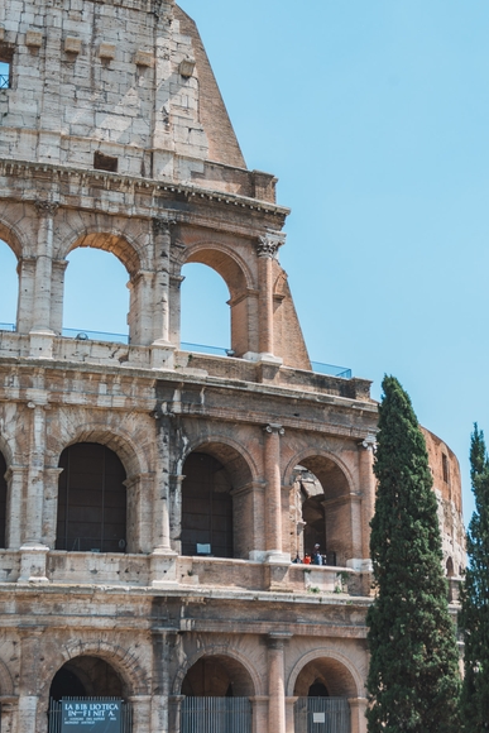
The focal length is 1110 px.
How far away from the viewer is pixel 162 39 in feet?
97.6

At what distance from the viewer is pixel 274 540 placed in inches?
1040

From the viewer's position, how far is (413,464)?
2371 centimetres

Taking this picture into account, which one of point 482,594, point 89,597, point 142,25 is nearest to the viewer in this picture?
point 482,594

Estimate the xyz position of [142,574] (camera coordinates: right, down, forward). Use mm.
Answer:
(-2300, 4670, 24923)

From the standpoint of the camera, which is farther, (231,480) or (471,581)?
(231,480)

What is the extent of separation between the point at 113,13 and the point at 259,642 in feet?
53.8

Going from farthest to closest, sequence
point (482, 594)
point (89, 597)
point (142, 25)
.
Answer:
point (142, 25), point (89, 597), point (482, 594)

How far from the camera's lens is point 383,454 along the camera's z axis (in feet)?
79.1

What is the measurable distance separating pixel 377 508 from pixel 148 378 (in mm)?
6216

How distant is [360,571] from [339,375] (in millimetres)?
5230

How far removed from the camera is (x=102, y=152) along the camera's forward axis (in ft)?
92.4

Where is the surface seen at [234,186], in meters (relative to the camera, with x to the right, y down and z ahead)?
(-0.26, -4.72, 29.45)

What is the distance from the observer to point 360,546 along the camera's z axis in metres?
27.6

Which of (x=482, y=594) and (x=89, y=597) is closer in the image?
(x=482, y=594)

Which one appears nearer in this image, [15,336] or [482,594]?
[482,594]

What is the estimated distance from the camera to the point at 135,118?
1136 inches

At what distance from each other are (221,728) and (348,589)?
15.1 feet

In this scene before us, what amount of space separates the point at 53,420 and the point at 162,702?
672 centimetres

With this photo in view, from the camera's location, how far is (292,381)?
28378 millimetres

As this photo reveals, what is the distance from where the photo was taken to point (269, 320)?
93.2 ft

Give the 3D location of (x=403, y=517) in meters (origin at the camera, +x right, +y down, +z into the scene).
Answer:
(3.32, 3.15, 23.08)

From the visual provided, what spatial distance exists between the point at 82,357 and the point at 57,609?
19.3ft
